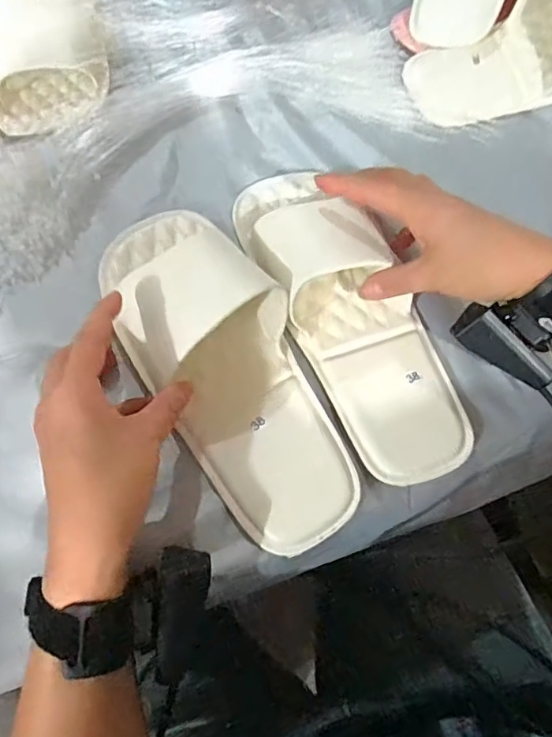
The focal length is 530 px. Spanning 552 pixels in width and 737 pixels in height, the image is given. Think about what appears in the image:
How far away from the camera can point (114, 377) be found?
391mm

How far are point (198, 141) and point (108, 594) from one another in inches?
14.76

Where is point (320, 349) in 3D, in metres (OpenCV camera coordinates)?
(0.033, -0.014, 0.397)

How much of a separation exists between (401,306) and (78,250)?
10.42 inches

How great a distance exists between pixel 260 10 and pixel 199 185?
0.725 ft

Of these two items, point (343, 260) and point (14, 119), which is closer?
point (343, 260)

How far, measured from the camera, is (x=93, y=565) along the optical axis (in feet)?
0.906

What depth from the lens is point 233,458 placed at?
365 mm

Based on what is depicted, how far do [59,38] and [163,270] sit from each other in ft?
0.903

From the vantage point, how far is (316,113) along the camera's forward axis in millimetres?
489

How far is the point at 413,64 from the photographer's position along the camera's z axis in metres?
0.511

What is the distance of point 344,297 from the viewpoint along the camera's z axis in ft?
1.362

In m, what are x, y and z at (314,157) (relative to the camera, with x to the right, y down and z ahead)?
(0.034, -0.190, 0.477)

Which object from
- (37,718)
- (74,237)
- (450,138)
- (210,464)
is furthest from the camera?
(450,138)

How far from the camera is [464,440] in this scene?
37.6cm

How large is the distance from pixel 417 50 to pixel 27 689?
2.003ft

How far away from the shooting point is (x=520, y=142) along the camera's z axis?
49.3 centimetres

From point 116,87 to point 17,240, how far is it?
17.7cm

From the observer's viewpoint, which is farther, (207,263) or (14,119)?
(14,119)

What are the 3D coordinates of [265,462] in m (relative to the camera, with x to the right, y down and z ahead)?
(-0.007, 0.064, 0.363)

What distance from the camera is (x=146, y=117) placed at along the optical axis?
470mm

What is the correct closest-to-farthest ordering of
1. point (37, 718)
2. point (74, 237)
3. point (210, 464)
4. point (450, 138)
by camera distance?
point (37, 718), point (210, 464), point (74, 237), point (450, 138)
